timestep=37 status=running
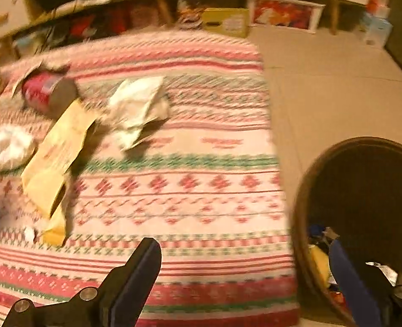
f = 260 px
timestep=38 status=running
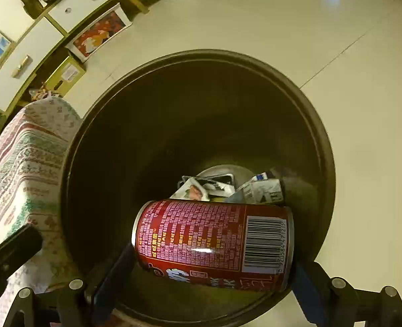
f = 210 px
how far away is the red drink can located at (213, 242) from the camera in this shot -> Roughly 9.7 centimeters.
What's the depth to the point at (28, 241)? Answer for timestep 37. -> Roughly 20.9 centimeters.
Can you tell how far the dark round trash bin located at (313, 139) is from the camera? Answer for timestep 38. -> Roughly 13.7 centimeters.
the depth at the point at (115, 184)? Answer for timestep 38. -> Roughly 26.1 centimeters.
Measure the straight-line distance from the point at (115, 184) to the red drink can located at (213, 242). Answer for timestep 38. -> Roughly 20.5 centimeters.
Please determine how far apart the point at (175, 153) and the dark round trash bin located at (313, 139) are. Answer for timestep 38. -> Roughly 22.8 centimeters.
